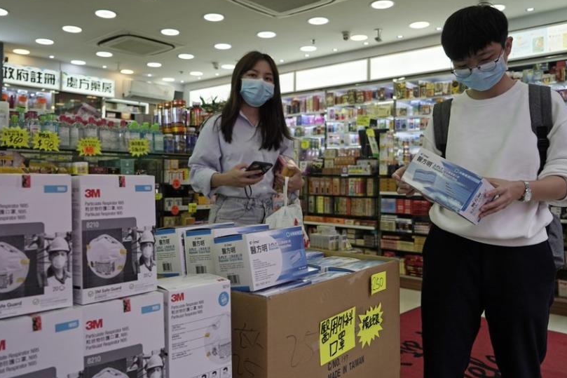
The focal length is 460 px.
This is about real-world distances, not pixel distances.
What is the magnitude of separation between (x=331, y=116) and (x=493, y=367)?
6735mm

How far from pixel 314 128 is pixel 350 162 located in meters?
3.73

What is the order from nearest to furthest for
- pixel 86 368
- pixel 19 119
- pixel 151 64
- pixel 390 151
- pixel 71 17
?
pixel 86 368 < pixel 19 119 < pixel 390 151 < pixel 71 17 < pixel 151 64

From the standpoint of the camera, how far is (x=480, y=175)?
136 centimetres

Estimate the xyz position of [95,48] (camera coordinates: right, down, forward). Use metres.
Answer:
(-3.60, -2.70, 8.82)

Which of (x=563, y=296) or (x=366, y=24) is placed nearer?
(x=563, y=296)

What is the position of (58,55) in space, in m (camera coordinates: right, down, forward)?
(-4.64, -2.76, 9.46)

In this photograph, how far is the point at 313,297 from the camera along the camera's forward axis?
1244 millimetres

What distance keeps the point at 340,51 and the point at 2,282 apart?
887 centimetres

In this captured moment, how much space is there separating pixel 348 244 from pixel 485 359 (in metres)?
1.21

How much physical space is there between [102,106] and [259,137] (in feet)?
31.5

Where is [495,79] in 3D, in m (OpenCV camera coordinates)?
(0.62, -0.32, 1.36)

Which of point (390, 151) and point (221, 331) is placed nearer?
point (221, 331)

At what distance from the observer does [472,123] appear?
1.42m

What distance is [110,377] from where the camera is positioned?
3.08 feet

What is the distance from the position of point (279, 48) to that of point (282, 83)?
1586 millimetres

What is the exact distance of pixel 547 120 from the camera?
1.32 m

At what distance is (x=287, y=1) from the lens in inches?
238

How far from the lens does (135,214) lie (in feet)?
3.35

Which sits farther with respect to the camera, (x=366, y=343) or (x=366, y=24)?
(x=366, y=24)

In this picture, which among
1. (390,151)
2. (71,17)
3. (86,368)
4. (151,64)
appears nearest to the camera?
(86,368)

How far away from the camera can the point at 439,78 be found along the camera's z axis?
789 cm

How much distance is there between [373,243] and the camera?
590cm
